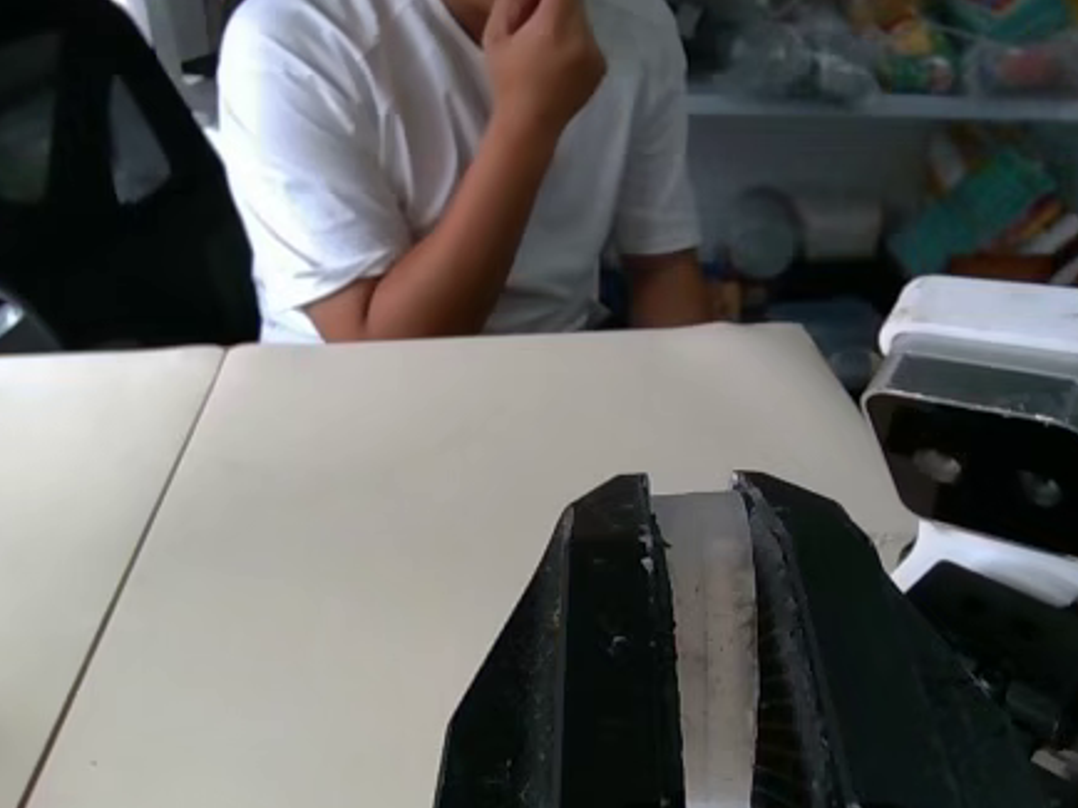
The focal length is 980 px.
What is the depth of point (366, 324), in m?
0.827
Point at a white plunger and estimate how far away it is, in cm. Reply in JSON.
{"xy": [716, 630], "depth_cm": 8.4}
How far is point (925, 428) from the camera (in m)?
0.171
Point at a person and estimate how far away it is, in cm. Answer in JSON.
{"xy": [455, 113], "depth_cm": 84.5}
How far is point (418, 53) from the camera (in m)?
0.811
